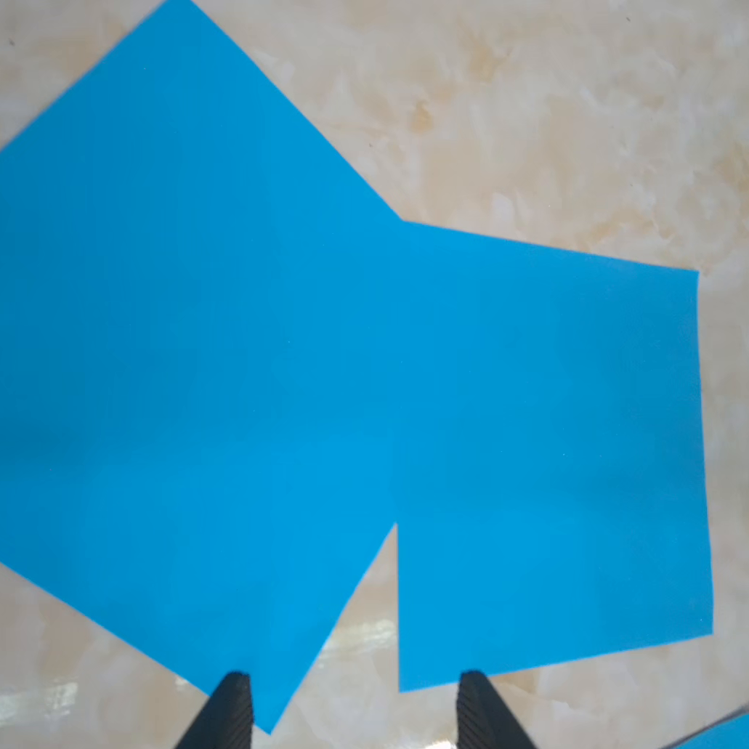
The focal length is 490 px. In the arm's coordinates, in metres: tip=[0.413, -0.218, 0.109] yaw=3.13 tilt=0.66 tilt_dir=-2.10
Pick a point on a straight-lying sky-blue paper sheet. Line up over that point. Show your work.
Straight-lying sky-blue paper sheet: pixel (550, 451)
Going straight down, the gripper lands at: (267, 591)
Offset right in the picture ≈ 0.134 m
Offset up in the picture ≈ 0.052 m
Picture right, in the arm's axes = (cos(yaw), sin(yaw)) = (cos(3.13), sin(3.13)) = (-1.000, 0.012)
Picture up, in the arm's axes = (-sin(yaw), cos(yaw)) = (-0.012, -1.000)
Move = offset right · picture right + offset up · picture up = 0.134 · (-1.000, 0.012) + 0.052 · (-0.012, -1.000) = (-0.135, -0.050) m
Goal = tip + move = (0.413, -0.218) + (-0.135, -0.050) = (0.278, -0.268) m
Length of the move = √((-0.135)² + (-0.050)²) = 0.144 m
Lined up before the move (within 0.02 m)? 0.144 ≥ 0.02, so no
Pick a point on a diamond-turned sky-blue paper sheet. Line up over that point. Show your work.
Diamond-turned sky-blue paper sheet: pixel (89, 338)
Going straight down, the gripper lands at: (267, 591)
Offset right in the picture ≈ -0.064 m
Offset up in the picture ≈ 0.085 m
Picture right, in the arm's axes = (cos(yaw), sin(yaw)) = (cos(3.13), sin(3.13)) = (-1.000, 0.012)
Picture up, in the arm's axes = (-sin(yaw), cos(yaw)) = (-0.012, -1.000)
Move = offset right · picture right + offset up · picture up = -0.064 · (-1.000, 0.012) + 0.085 · (-0.012, -1.000) = (0.063, -0.086) m
Goal = tip + move = (0.413, -0.218) + (0.063, -0.086) = (0.476, -0.304) m
Length of the move = √(0.063² + (-0.086)²) = 0.107 m
Lined up before the move (within 0.02 m)? 0.107 ≥ 0.02, so no
